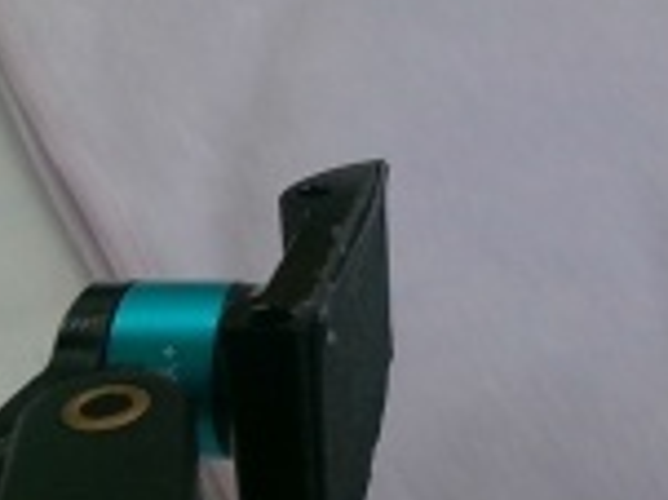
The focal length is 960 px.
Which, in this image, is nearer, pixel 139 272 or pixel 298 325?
pixel 298 325

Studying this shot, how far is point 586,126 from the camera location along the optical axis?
8.30 inches

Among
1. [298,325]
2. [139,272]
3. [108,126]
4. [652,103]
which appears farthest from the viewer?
[652,103]

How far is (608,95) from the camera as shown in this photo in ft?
0.718

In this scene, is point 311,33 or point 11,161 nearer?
point 11,161

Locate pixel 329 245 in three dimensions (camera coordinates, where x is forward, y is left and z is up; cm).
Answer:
(8.5, 0.0, 0.0)

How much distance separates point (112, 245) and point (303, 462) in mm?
107

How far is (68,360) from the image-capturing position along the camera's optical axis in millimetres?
82

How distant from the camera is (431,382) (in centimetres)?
16.4

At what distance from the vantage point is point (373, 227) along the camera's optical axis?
9.5 cm

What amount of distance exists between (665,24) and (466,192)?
0.297 feet

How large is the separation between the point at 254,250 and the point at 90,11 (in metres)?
0.075

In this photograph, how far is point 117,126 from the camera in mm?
196

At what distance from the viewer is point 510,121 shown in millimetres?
209

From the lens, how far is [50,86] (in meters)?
0.201

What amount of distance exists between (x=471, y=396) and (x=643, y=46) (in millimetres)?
118

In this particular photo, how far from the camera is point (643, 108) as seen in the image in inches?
8.55

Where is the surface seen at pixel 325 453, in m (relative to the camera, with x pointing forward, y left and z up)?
(0.077, 0.000, -0.016)

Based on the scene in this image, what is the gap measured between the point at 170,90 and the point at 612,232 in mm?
95

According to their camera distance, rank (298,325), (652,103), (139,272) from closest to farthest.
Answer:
(298,325), (139,272), (652,103)

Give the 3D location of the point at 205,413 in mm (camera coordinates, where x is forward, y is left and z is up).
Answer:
(81, 10, -13)

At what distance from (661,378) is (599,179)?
0.050 m

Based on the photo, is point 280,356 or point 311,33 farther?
point 311,33
